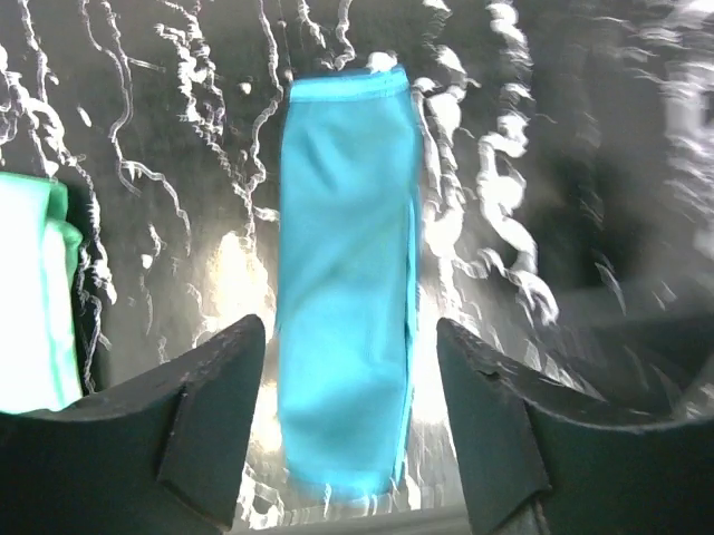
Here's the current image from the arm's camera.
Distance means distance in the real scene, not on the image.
Query: I'd like to know the distance between point <55, 42> and point <479, 387>.
Result: 0.312 m.
Query: depth from camera for point <542, 83>
Result: 0.255 m.
Query: From the camera's point of view, is point <305, 292> more than 0.4 m away? Return a boolean.
Result: False
